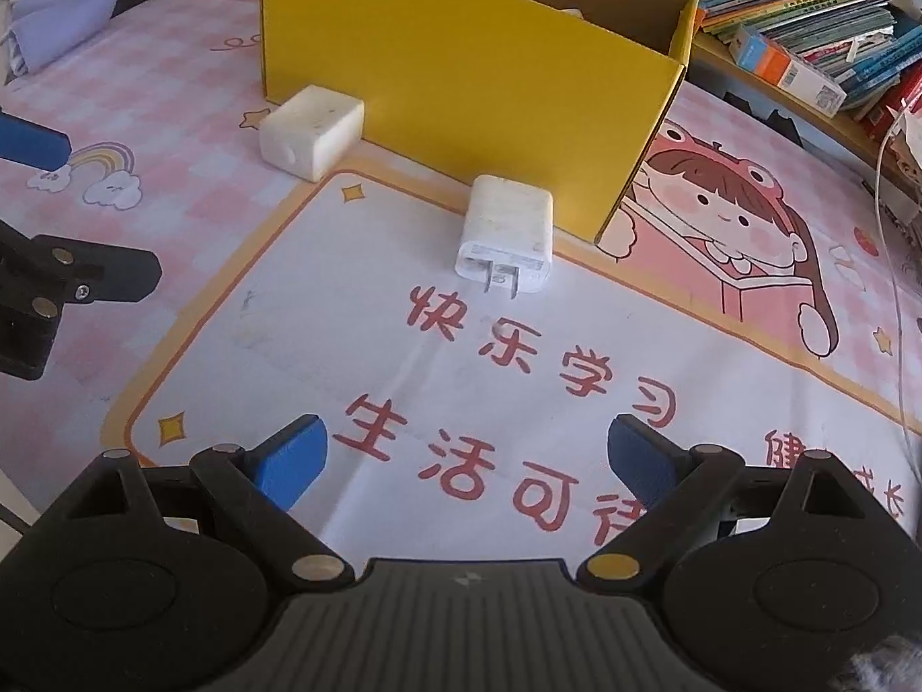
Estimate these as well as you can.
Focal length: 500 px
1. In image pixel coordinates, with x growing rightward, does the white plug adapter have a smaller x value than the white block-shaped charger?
no
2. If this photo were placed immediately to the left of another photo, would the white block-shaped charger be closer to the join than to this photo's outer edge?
no
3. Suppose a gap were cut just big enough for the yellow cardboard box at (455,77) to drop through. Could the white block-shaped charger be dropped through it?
yes
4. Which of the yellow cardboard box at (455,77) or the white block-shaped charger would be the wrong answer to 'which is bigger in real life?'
the white block-shaped charger
